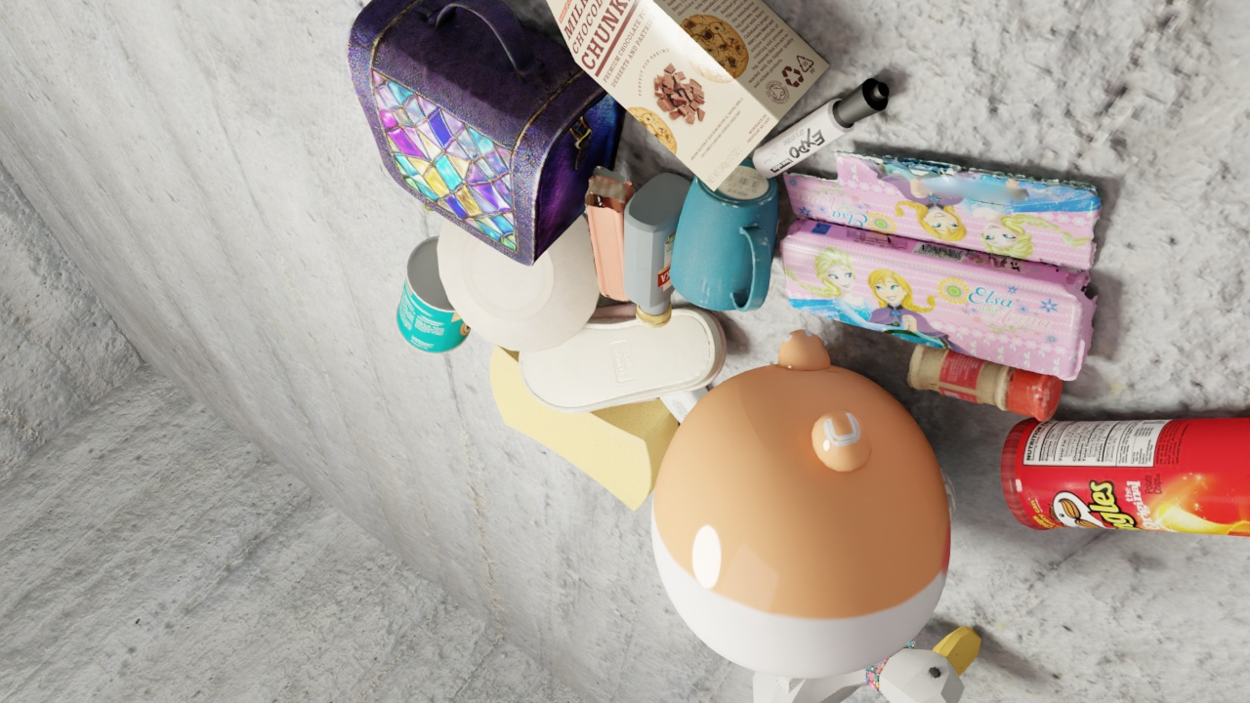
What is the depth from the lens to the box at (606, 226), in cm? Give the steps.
Edges: (610, 169), (605, 297)
Real span parallel to the image plane ≈ 11.8 cm
Span in the image = √((610 - 605)² + (297 - 169)²) = 128 px
Focal length ≈ 900 px
Depth = focal length × real span / span in the image = 900 × 11.8 / 128 = 83.0 cm
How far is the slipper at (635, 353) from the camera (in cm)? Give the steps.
Edges: (522, 377), (725, 340)
Real span parallel to the image plane ≈ 22.2 cm
Span in the image = √((725 - 522)² + (377 - 340)²) = 206 px
Depth = focal length × real span / span in the image = 900 × 22.2 / 206 = 97.0 cm
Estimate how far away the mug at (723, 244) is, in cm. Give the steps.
Edges: (745, 159), (720, 311)
Real span parallel to the image plane ≈ 12.2 cm
Span in the image = √((745 - 720)² + (311 - 159)²) = 154 px
Depth = focal length × real span / span in the image = 900 × 12.2 / 154 = 71.3 cm
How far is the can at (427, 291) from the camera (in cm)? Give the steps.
Edges: (413, 249), (448, 351)
Real span parallel to the image plane ≈ 13.6 cm
Span in the image = √((448 - 413)² + (351 - 249)²) = 108 px
Depth = focal length × real span / span in the image = 900 × 13.6 / 108 = 113.3 cm
